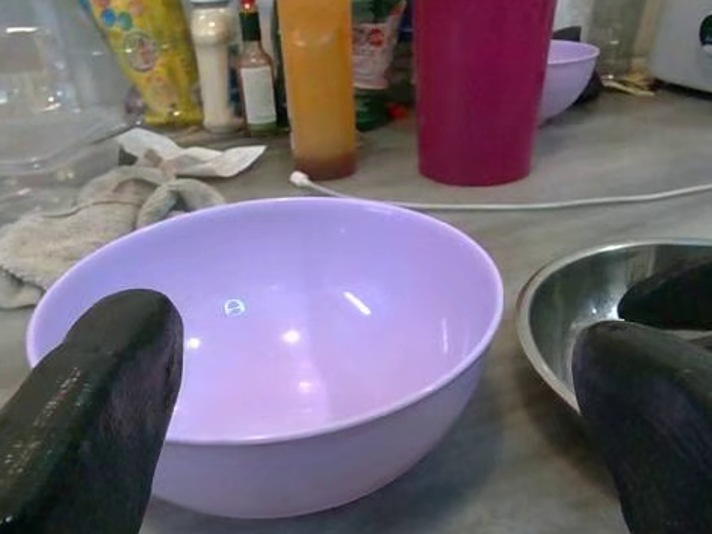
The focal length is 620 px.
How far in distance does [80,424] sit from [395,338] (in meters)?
0.178

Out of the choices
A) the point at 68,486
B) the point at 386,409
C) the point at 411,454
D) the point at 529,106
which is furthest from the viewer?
the point at 529,106

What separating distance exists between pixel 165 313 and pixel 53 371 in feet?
0.078

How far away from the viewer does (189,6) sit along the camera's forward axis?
1.913ft

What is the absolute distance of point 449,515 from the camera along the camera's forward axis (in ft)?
0.614

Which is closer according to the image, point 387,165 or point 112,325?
point 112,325

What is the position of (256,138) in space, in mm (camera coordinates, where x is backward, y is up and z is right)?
(-574, 120, -93)

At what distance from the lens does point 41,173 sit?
0.373 m

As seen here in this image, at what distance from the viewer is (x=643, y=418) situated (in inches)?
3.19

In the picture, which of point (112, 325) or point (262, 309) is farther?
point (262, 309)

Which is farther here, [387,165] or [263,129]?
[263,129]

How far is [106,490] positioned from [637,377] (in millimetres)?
69

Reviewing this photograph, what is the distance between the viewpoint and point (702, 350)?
0.080 metres

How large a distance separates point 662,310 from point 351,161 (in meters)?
0.294

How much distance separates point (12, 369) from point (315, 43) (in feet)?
0.958

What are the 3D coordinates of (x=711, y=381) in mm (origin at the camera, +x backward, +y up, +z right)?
(-72, -14, 42)

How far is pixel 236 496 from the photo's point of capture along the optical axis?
14.5cm

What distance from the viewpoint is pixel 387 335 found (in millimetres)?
237

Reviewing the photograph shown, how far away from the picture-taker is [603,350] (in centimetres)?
9.3

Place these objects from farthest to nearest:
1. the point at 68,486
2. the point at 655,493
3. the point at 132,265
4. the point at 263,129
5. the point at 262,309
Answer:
the point at 263,129 → the point at 262,309 → the point at 132,265 → the point at 655,493 → the point at 68,486

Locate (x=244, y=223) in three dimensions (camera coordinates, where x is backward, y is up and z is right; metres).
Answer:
(-0.254, 0.018, -0.046)

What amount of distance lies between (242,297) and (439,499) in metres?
0.115

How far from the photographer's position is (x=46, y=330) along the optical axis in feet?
0.587
